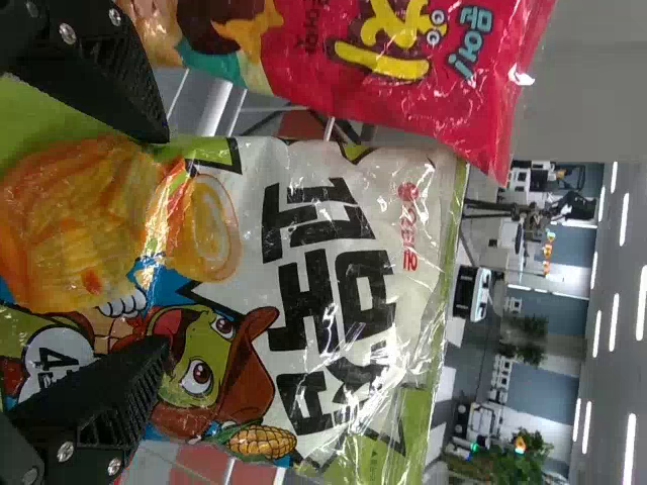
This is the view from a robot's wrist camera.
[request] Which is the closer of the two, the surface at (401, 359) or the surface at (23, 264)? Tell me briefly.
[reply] The surface at (23, 264) is nearer the lens.
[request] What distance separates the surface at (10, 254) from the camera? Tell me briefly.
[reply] Maybe 0.14 m.
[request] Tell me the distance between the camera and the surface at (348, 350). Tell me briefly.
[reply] Somewhere near 0.16 m.
